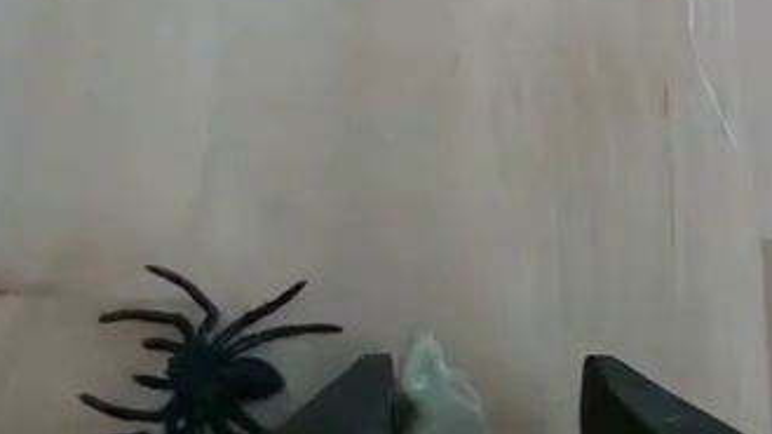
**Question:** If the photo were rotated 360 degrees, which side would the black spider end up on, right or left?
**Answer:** left

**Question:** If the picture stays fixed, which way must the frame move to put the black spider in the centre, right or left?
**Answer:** left

